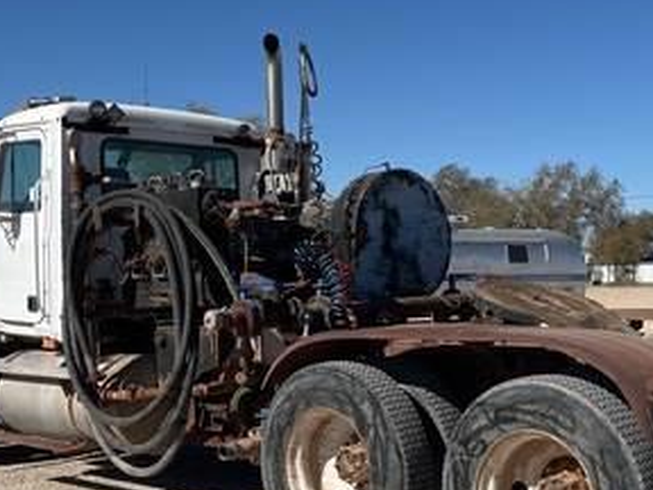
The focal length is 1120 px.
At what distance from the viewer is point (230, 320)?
634 centimetres

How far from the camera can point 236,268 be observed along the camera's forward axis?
22.9 ft

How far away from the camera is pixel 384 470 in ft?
17.3

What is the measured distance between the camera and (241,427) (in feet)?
21.5

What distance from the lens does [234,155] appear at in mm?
8365

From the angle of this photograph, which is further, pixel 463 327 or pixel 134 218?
pixel 134 218

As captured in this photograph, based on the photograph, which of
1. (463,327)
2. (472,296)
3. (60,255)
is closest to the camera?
(463,327)

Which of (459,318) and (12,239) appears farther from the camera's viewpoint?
(12,239)

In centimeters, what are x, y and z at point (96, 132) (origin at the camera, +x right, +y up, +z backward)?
(-153, 74, -770)

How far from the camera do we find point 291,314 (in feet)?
21.7

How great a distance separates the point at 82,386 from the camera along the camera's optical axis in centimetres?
728

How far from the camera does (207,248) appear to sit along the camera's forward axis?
21.6 feet

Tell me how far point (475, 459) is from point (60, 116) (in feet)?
13.2

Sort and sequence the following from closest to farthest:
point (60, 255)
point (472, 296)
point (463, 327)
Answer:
1. point (463, 327)
2. point (472, 296)
3. point (60, 255)

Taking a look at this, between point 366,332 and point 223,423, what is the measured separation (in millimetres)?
1341

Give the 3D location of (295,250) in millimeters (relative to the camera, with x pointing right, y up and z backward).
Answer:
(-190, -39, -7101)

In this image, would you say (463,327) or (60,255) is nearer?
(463,327)

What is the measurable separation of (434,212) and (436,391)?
6.69ft

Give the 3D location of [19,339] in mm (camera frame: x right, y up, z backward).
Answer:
(-2312, -718, -8587)

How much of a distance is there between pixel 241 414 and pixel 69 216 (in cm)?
195

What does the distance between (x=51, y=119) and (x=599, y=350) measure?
4452mm

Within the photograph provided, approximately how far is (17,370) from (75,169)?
1602mm

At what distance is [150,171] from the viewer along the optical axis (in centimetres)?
796
